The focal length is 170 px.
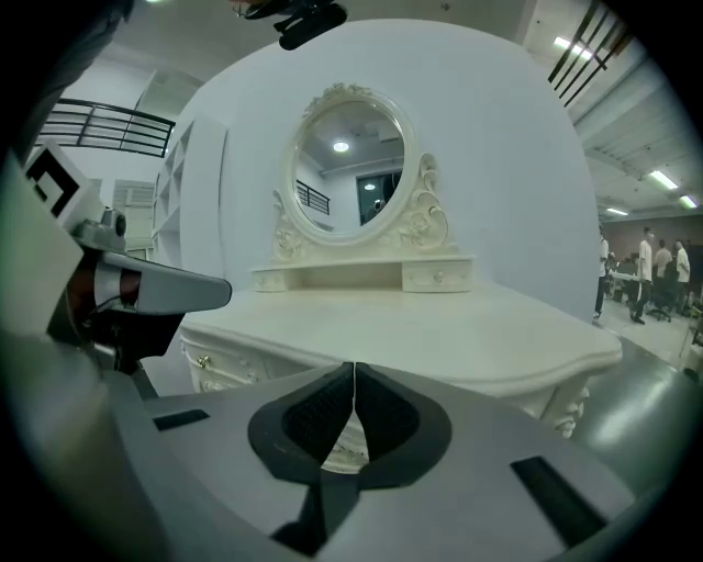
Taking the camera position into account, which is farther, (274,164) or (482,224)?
(274,164)

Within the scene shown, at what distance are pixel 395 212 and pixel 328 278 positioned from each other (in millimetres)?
299

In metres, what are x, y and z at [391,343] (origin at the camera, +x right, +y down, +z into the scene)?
(0.042, 0.067, 0.174)

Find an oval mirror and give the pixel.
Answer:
[348, 164]

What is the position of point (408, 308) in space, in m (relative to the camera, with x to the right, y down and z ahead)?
(0.095, 0.048, 0.282)

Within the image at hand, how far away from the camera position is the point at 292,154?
57.4 cm

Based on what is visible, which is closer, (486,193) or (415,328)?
(415,328)

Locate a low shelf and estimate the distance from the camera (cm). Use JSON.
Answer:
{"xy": [363, 274], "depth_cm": 50.1}

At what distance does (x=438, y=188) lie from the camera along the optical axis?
43.9 centimetres

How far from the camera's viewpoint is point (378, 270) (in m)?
0.471

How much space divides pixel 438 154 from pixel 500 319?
525 millimetres

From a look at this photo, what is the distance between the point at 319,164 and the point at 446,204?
20.06 inches

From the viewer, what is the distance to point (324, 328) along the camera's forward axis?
225 mm

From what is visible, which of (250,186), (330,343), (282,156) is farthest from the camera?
(250,186)

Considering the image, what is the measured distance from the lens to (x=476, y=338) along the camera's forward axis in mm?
155

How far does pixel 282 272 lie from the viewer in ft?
1.702

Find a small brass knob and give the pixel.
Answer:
[202,360]

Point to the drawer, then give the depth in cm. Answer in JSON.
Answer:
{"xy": [225, 358], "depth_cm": 25.7}

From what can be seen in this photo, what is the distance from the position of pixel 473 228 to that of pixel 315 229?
1.714 ft

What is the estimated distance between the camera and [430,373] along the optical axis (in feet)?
0.380

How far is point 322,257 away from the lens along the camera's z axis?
1.898ft
